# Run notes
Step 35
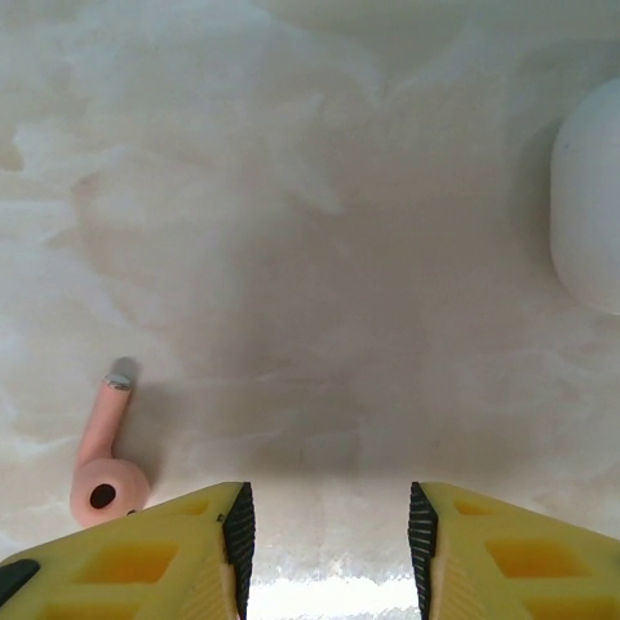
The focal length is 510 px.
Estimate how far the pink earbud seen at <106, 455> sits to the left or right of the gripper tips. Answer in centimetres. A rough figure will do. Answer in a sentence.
I need to move sideways to line up with the pink earbud seen at <106, 455>, and the move is 5 centimeters to the left.
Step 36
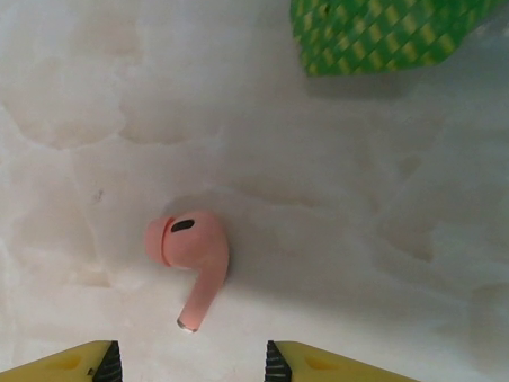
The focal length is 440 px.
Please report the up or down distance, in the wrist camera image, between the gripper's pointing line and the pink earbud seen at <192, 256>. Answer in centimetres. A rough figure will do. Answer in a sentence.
In the gripper's frame, the pink earbud seen at <192, 256> sits relative to its pointing line, up or down, at 1 centimeter up.
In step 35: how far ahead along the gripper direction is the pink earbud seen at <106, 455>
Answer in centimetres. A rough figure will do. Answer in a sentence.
The forward offset of the pink earbud seen at <106, 455> from the gripper's fingertips along the gripper's pointing direction is 2 centimeters.
